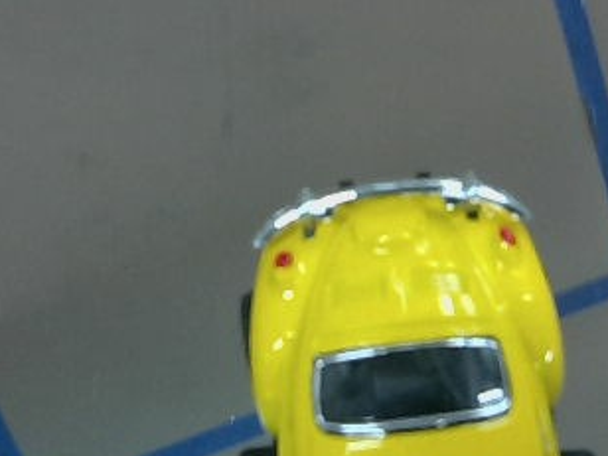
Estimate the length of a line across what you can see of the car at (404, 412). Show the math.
Physical size ≈ 4.3 cm
Edges: (261, 416), (551, 408)
Apparent size = √((551 − 261)² + (416 − 408)²) = 290 px
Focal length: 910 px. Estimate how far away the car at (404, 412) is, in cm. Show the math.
Depth = focal length × physical size ÷ apparent size = 910 × 4.3 ÷ 290 = 13.5 cm
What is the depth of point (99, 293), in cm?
31.0
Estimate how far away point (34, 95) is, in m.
0.29
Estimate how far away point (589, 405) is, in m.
0.35
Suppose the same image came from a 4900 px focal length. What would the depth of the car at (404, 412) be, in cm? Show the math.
Depth = focal length × physical size ÷ apparent size = 4900 × 4.3 ÷ 290 = 72.7 cm
